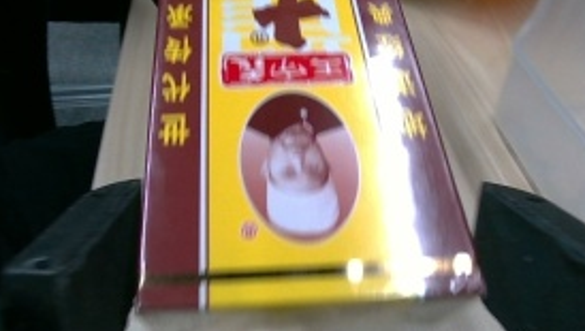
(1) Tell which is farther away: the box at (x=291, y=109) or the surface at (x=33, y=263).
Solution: The box at (x=291, y=109).
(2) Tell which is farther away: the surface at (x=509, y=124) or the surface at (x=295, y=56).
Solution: The surface at (x=509, y=124).
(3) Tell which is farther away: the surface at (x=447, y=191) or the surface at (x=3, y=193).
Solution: The surface at (x=3, y=193).
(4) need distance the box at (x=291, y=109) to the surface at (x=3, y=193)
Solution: 278 mm.
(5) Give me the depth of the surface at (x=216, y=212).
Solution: 86 mm.
